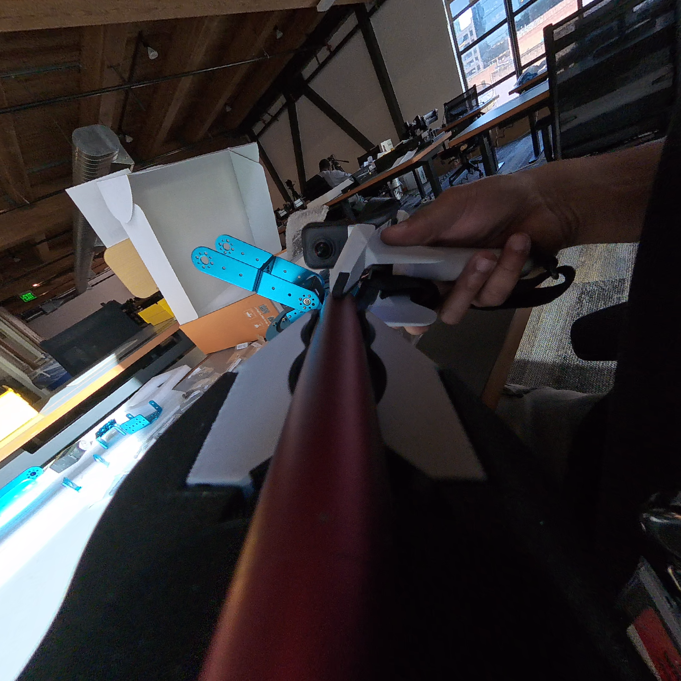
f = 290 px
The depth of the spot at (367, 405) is 7.0 centimeters.
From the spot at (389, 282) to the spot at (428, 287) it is 3.0 centimeters.
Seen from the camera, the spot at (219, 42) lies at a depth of 433.2 centimeters.
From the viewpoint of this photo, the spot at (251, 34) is 429.7 centimeters away.
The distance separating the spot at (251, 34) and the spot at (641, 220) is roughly 630.8 centimeters.
